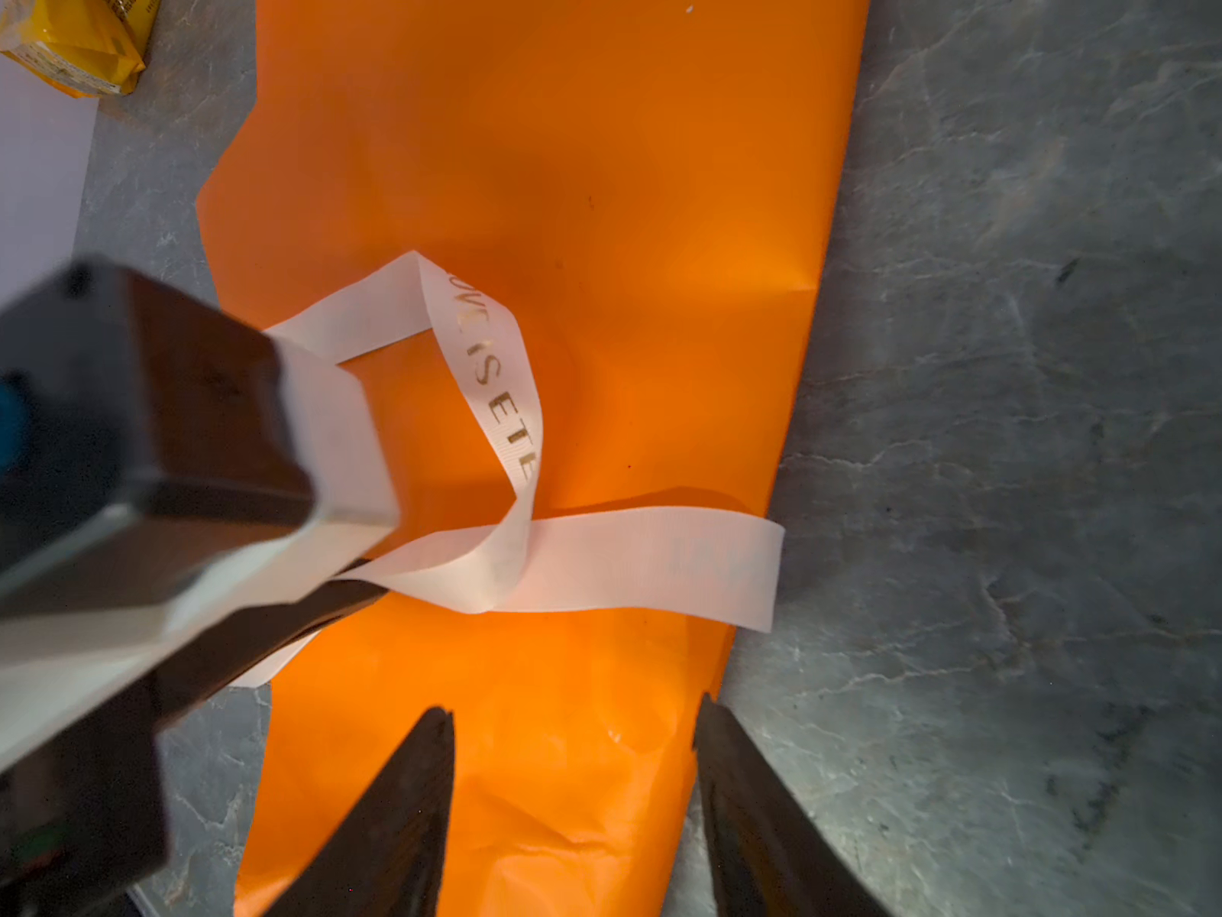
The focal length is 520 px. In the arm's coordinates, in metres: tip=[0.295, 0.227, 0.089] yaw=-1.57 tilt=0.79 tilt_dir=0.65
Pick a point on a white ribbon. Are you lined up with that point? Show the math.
White ribbon: at (626, 556)
Where the gripper would land, going straight down: (668, 666)
Gap right in the picture ≈ -0.010 m
Gap up in the picture ≈ 0.027 m
Picture right, in the arm's axes = (cos(yaw), sin(yaw)) = (cos(-1.57), sin(-1.57)) = (0.001, -1.000)
Picture up, in the arm's axes = (-sin(yaw), cos(yaw)) = (1.000, 0.001)
Move = gap right × picture right + gap up × picture up = -0.010 × (0.001, -1.000) + 0.027 × (1.000, 0.001) = (0.027, 0.010) m
New position = tip + move = (0.295, 0.227) + (0.027, 0.010) = (0.322, 0.237) m
Distance to move = √(0.027² + 0.010²) = 0.029 m
Lined up (within 0.02 m)? 0.029 ≥ 0.02, so no
